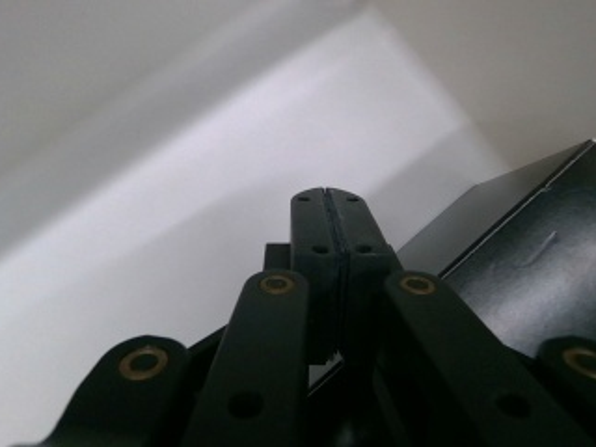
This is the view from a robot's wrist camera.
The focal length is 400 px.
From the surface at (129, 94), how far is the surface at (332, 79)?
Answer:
7.1 centimetres
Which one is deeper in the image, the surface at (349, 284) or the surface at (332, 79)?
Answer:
The surface at (332, 79)
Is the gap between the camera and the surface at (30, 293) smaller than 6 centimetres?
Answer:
Nope
